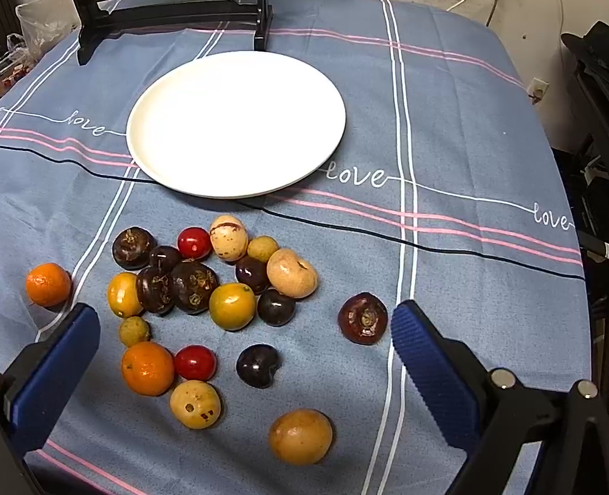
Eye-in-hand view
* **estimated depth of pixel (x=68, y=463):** 20.5 cm.
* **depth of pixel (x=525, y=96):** 46.5 cm.
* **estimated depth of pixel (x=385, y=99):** 42.7 cm.
